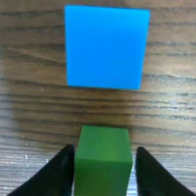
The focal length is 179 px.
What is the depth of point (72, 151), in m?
0.09
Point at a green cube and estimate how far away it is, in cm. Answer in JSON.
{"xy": [104, 162], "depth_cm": 7.7}
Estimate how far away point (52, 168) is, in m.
0.07
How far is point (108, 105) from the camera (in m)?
0.10
